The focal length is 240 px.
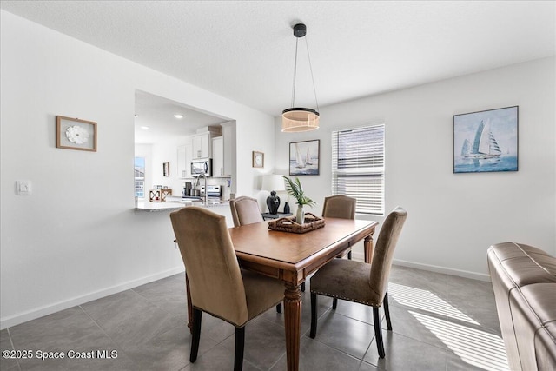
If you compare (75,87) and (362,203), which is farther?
(362,203)

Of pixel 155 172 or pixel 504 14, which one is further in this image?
pixel 155 172

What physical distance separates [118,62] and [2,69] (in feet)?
2.95

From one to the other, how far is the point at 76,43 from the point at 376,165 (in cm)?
384

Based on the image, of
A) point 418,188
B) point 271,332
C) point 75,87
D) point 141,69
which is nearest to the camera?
point 271,332

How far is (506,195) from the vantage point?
9.09 feet

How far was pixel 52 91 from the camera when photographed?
2141 mm

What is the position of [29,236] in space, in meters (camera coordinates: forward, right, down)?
(2.04, -2.09, 0.43)

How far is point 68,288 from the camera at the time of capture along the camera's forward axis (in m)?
2.23

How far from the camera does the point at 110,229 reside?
2.51m

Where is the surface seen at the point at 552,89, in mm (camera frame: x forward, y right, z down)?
(2551, 2891, -1008)

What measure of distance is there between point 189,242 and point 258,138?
330 cm

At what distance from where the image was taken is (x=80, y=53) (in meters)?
2.30

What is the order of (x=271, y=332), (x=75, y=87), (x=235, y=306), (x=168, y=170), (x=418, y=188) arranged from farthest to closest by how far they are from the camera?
(x=168, y=170)
(x=418, y=188)
(x=75, y=87)
(x=271, y=332)
(x=235, y=306)

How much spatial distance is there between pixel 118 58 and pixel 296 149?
288 centimetres

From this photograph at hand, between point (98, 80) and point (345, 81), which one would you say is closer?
point (98, 80)

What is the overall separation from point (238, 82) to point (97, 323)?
2933 millimetres

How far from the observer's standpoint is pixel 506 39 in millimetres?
2260

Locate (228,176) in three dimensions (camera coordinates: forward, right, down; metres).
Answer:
(4.55, -0.92, -0.16)

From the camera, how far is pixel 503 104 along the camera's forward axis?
9.10 feet

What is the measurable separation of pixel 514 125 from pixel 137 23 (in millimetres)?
3935

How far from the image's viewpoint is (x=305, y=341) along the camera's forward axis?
1.74 meters

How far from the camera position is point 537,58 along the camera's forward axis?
2.60 metres
